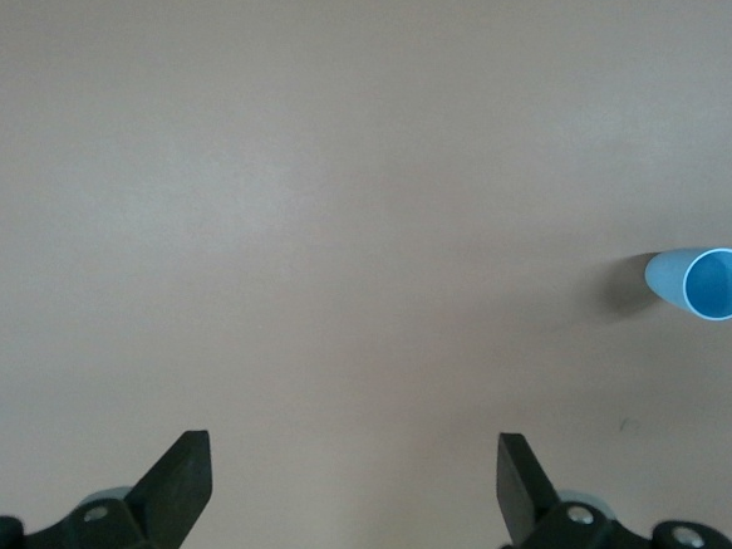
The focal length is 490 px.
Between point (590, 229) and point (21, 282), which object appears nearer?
point (590, 229)

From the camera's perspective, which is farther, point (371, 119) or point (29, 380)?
point (29, 380)

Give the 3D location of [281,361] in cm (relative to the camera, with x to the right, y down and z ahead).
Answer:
(-10.9, 11.3, 63.7)

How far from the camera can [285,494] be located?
0.660 meters

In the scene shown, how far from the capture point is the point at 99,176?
618mm

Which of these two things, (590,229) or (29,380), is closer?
(590,229)

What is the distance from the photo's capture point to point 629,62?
574mm

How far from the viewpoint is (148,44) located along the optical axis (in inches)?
23.48

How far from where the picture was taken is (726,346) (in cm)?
61.1

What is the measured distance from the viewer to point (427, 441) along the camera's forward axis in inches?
25.30

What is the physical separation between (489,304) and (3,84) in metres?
0.659

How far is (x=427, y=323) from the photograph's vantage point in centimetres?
62.4

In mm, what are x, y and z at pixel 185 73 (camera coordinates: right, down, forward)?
(-220, -244, 599)

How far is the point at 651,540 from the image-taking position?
0.100 m

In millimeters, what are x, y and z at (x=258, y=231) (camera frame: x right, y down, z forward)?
(-135, -54, 618)

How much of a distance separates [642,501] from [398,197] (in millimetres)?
526

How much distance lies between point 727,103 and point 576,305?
1.000 feet

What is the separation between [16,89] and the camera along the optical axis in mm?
610

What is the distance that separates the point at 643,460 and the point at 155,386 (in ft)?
2.162

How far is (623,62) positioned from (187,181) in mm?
553

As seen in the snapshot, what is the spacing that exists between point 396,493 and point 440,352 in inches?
8.04
